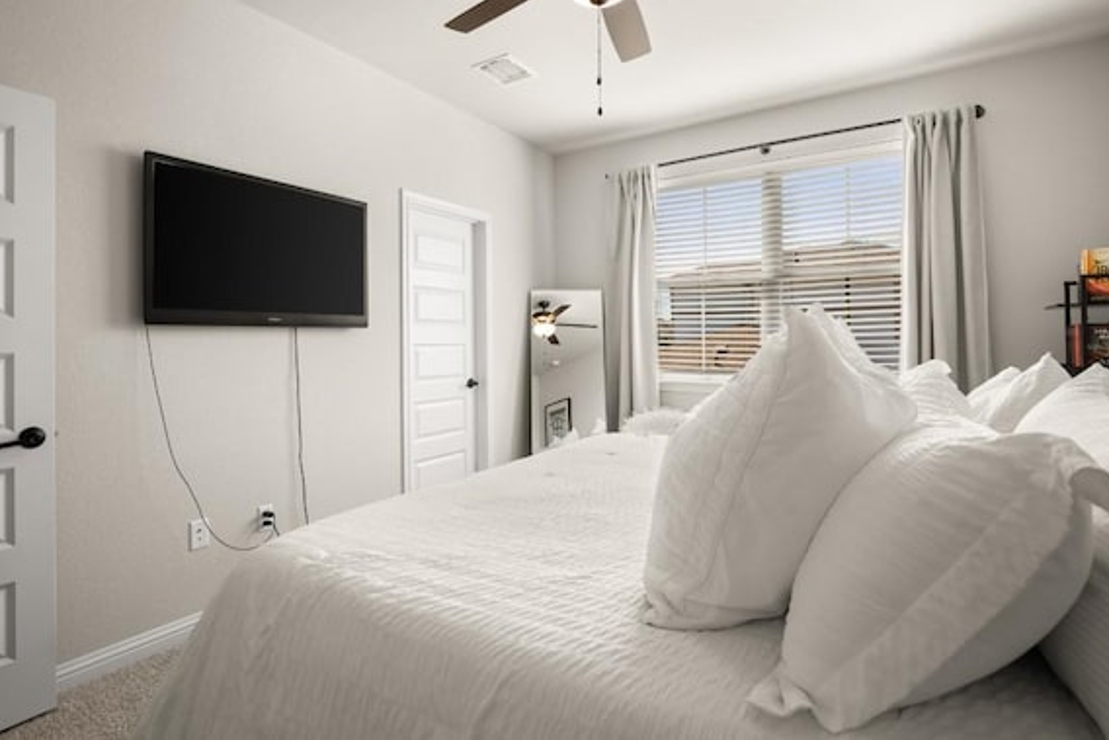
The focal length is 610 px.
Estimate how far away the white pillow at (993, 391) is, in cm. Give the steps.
Endpoints: (1017, 367), (976, 419)
Physical span ≈ 20.5 cm
Span in pixels = sqrt((1017 - 976)^2 + (419 - 367)^2) = 66 px
Depth = focal length * physical span / span in pixels = 610 * 20.5 / 66 = 189.5 cm
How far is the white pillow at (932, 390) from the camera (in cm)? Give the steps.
Endpoints: (933, 359), (967, 420)
Physical span ≈ 16.0 cm
Span in pixels = sqrt((967 - 933)^2 + (420 - 359)^2) = 70 px
Depth = focal length * physical span / span in pixels = 610 * 16.0 / 70 = 139.4 cm
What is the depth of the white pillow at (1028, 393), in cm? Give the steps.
Endpoints: (989, 426), (1059, 362)
Physical span ≈ 24.9 cm
Span in pixels = sqrt((1059 - 989)^2 + (426 - 362)^2) = 95 px
Depth = focal length * physical span / span in pixels = 610 * 24.9 / 95 = 159.9 cm
